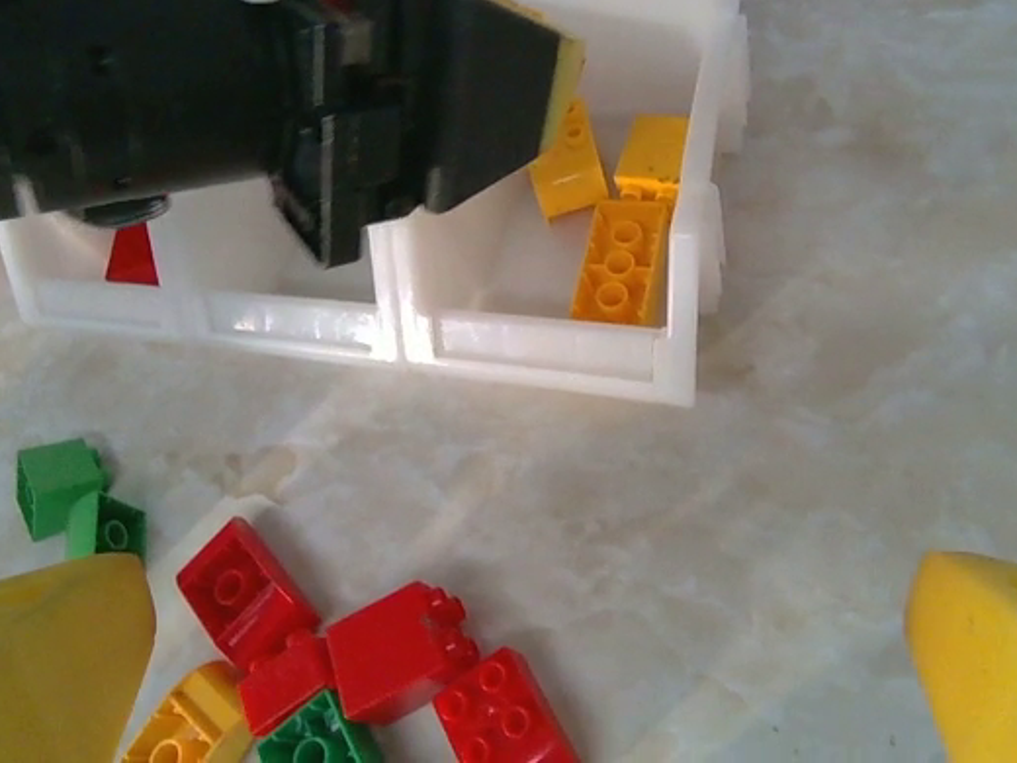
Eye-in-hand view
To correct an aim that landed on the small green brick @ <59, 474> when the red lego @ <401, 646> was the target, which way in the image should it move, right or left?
right
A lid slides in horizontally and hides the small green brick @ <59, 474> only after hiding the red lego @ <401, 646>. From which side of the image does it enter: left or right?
right
